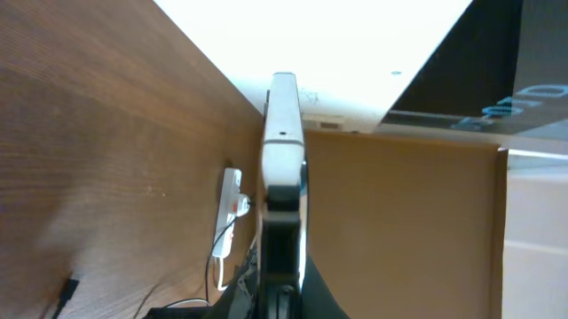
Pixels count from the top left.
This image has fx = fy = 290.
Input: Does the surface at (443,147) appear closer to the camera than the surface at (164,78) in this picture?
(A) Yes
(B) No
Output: B
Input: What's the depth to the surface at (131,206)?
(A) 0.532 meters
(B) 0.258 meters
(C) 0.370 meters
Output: C
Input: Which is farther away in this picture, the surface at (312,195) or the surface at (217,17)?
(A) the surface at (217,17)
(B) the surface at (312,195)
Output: B
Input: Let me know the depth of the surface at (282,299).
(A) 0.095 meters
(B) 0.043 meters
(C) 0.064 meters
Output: C
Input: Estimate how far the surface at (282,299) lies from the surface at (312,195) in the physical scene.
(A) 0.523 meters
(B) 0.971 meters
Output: B
